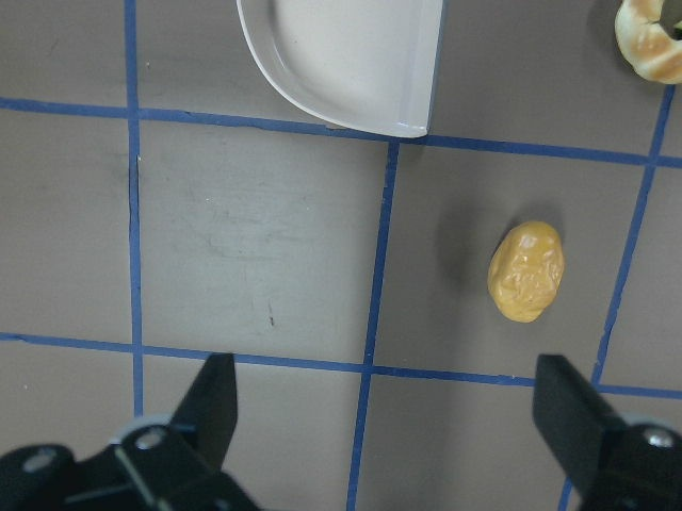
- the golden-brown lumpy roll end-to-end length: 9.3 centimetres
